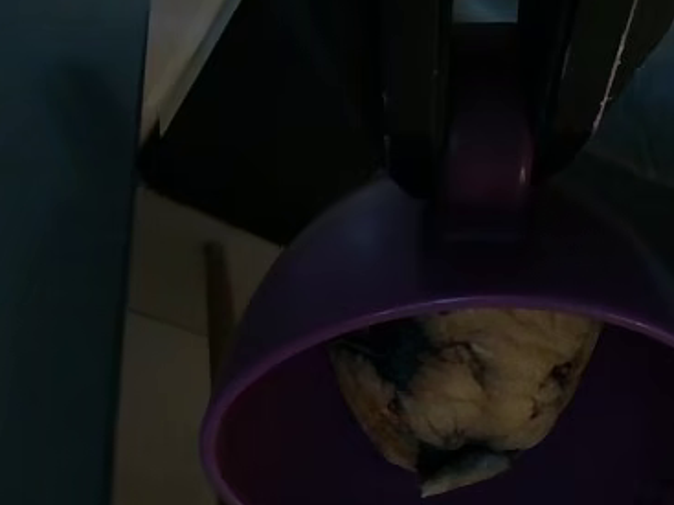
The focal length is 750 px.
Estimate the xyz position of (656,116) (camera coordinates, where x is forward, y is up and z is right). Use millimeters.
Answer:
(314, 59, 139)

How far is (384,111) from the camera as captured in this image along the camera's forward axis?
0.07 m

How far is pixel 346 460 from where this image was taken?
5.34 inches

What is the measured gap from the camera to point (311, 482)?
0.13 metres

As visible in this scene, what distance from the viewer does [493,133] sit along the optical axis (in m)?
0.07

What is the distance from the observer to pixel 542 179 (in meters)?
0.08

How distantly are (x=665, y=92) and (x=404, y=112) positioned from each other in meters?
0.28

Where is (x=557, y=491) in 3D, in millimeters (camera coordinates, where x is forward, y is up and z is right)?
(132, -44, 40)

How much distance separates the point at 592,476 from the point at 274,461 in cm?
5.7

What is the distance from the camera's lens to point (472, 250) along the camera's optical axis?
0.277 feet

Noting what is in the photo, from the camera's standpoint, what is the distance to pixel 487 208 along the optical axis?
78 mm

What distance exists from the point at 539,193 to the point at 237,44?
75.9 centimetres

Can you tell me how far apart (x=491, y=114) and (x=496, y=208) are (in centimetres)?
1.0

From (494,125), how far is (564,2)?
1.5 centimetres

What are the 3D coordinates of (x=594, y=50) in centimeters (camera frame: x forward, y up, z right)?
(6.6, 1.8, 2.3)

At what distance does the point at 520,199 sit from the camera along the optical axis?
0.08 metres

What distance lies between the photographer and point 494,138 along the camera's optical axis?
75 millimetres
